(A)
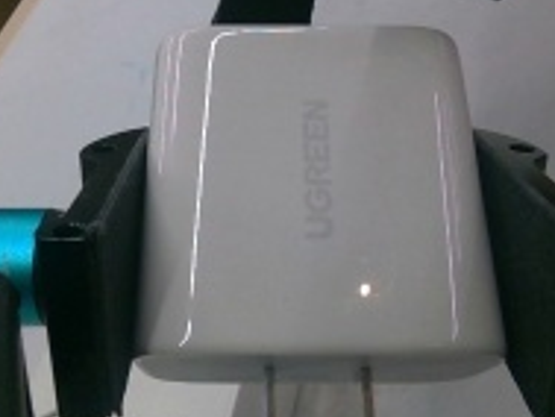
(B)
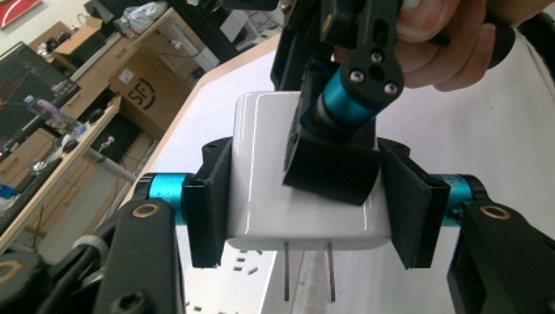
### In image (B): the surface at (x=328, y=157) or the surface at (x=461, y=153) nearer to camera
the surface at (x=328, y=157)

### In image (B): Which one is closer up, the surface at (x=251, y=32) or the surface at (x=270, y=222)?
the surface at (x=270, y=222)

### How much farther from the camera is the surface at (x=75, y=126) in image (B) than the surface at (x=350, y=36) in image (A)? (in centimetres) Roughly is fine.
151 cm

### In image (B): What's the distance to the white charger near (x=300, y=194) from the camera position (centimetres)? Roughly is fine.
9 cm

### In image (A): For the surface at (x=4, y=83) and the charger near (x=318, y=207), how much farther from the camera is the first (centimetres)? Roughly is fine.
40 cm

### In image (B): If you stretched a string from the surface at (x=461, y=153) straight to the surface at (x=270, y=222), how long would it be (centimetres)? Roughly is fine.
16 cm

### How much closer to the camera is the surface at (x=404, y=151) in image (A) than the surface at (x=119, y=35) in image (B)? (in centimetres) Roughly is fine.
272 cm

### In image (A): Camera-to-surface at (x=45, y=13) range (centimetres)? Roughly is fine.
52 cm

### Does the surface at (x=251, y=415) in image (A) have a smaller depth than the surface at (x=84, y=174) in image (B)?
yep

